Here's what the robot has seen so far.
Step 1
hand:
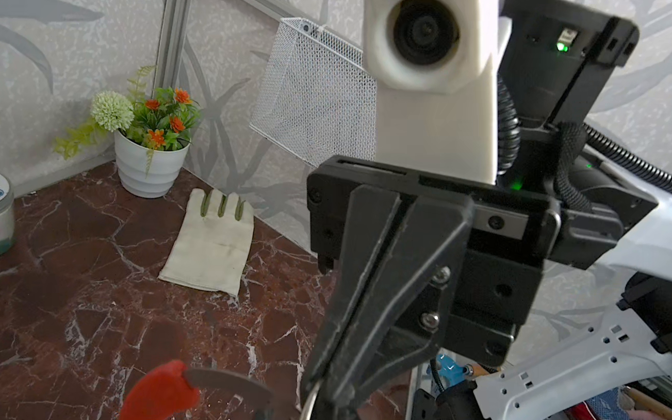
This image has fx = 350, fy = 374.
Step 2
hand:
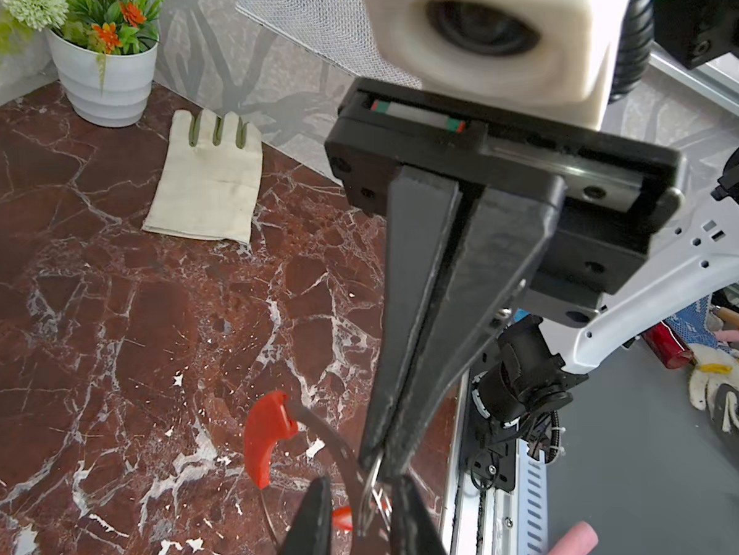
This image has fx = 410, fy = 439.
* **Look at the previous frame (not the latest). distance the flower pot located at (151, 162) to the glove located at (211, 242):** 0.166m
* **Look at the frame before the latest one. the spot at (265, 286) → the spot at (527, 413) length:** 0.422m
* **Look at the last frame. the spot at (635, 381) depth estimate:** 0.709m
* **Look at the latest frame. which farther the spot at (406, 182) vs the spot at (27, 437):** the spot at (27, 437)
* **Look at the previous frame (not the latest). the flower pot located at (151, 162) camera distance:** 0.583m
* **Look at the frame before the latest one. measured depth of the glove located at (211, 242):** 0.626m
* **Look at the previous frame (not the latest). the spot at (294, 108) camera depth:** 0.678m
